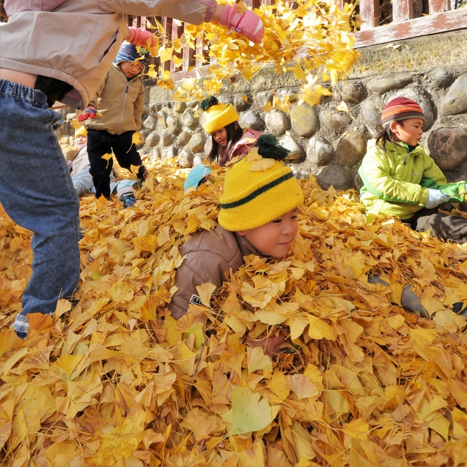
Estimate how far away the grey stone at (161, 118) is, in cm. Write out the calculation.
Endpoints: (159, 110), (167, 126)
True span ≈ 21.9 cm
Span in pixels = √((167 - 159)² + (126 - 110)²) = 18 px
Focal length ≈ 360 px
Distance from the camera = focal length · true span / span in pixels = 360 · 21.9 / 18 = 438.0 cm
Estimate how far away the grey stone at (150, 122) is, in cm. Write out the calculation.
Endpoints: (152, 116), (148, 129)
True span ≈ 17.8 cm
Span in pixels = √((152 - 148)² + (129 - 116)²) = 14 px
Distance from the camera = focal length · true span / span in pixels = 360 · 17.8 / 14 = 457.7 cm
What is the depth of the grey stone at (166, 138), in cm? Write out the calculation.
Endpoints: (166, 129), (166, 146)
True span ≈ 20.7 cm
Span in pixels = 146 - 129 = 17 px
Distance from the camera = focal length · true span / span in pixels = 360 · 20.7 / 17 = 438.4 cm
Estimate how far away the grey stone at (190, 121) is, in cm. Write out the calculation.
Endpoints: (190, 110), (190, 129)
True span ≈ 21.3 cm
Span in pixels = 129 - 110 = 19 px
Distance from the camera = focal length · true span / span in pixels = 360 · 21.3 / 19 = 403.6 cm
